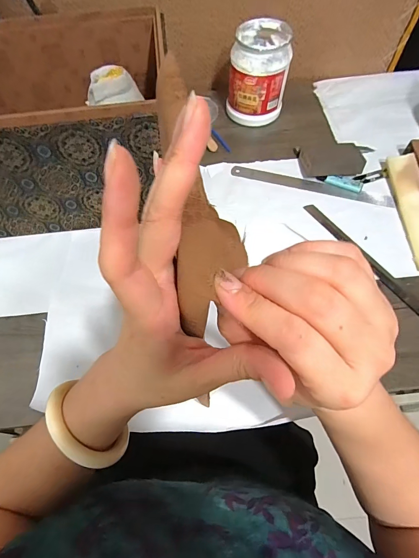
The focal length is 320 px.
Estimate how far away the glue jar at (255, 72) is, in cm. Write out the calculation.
Edge pixels: (269, 17), (246, 126)
True size: about 21.8 cm
Size in pixels = sqrt((269 - 246)^2 + (126 - 17)^2) = 111 px
Distance from the camera = focal length * true size / size in pixels = 320 * 21.8 / 111 = 62.8 cm
